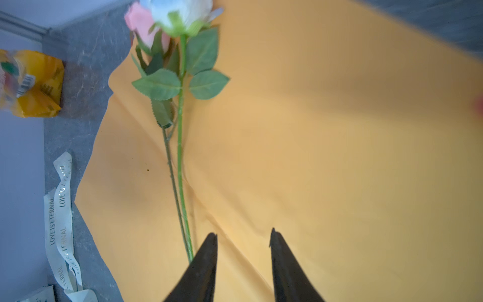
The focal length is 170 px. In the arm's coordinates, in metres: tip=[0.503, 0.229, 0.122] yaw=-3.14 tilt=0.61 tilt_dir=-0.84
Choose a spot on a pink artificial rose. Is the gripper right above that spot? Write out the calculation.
Pink artificial rose: pixel (138, 17)
Spot straight below the gripper: (283, 188)
Gap right in the image ~ -0.184 m
Gap up in the image ~ 0.207 m
Image right, in the arm's axes = (cos(yaw), sin(yaw)) = (cos(-3.14), sin(-3.14)) = (-1.000, -0.002)
Image up, in the arm's axes = (-sin(yaw), cos(yaw)) = (0.002, -1.000)
Move = gap right * image right + gap up * image up = -0.184 * (-1.000, -0.002) + 0.207 * (0.002, -1.000) = (0.184, -0.207) m
Goal = tip + move = (0.503, 0.229) + (0.184, -0.207) = (0.687, 0.022) m
Length of the move = sqrt(0.184**2 + (-0.207)**2) = 0.277 m
Lined up (within 0.02 m)? 0.277 >= 0.02, so no
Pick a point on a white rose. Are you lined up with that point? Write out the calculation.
White rose: pixel (182, 17)
Spot straight below the gripper: (283, 188)
Gap right in the image ~ -0.111 m
Gap up in the image ~ 0.189 m
Image right, in the arm's axes = (cos(yaw), sin(yaw)) = (cos(-3.14), sin(-3.14)) = (-1.000, -0.002)
Image up, in the arm's axes = (-sin(yaw), cos(yaw)) = (0.002, -1.000)
Move = gap right * image right + gap up * image up = -0.111 * (-1.000, -0.002) + 0.189 * (0.002, -1.000) = (0.111, -0.189) m
Goal = tip + move = (0.503, 0.229) + (0.111, -0.189) = (0.614, 0.040) m
Length of the move = sqrt(0.111**2 + (-0.189)**2) = 0.219 m
Lined up (within 0.02 m)? 0.219 >= 0.02, so no
